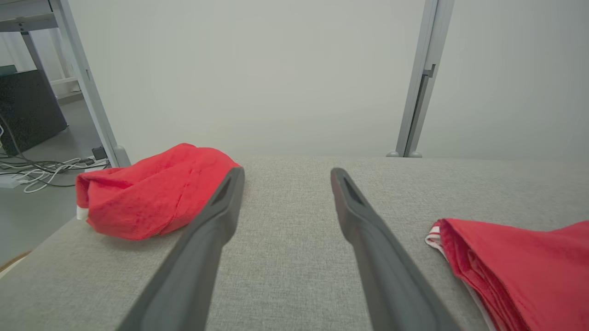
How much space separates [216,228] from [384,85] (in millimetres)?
669

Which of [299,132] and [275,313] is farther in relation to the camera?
[299,132]

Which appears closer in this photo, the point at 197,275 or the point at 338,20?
the point at 197,275

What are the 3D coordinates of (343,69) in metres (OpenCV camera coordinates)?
(0.136, -0.251, 0.626)

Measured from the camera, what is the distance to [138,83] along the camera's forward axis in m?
0.705

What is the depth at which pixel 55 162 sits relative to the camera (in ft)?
4.026

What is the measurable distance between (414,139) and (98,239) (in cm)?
77.6

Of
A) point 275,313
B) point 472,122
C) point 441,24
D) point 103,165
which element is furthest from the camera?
point 103,165

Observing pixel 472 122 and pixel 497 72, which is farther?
pixel 472 122

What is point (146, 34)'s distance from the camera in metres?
0.632

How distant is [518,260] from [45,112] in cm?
240.9

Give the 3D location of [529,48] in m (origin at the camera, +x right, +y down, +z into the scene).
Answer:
(0.615, -0.289, 0.551)

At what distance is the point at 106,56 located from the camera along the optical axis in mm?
672

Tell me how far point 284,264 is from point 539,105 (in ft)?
2.808

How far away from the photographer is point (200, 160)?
297 millimetres

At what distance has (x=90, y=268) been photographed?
22.5cm

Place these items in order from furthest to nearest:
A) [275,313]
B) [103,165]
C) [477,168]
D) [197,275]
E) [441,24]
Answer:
1. [103,165]
2. [441,24]
3. [477,168]
4. [275,313]
5. [197,275]

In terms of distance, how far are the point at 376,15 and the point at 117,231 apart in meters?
0.673

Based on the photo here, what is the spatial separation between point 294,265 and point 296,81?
1.800 feet

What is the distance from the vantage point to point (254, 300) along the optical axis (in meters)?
0.190

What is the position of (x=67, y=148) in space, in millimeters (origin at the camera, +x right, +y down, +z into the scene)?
(-1485, -66, 1405)

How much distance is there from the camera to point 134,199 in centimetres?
22.3

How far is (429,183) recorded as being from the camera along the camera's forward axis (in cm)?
33.7
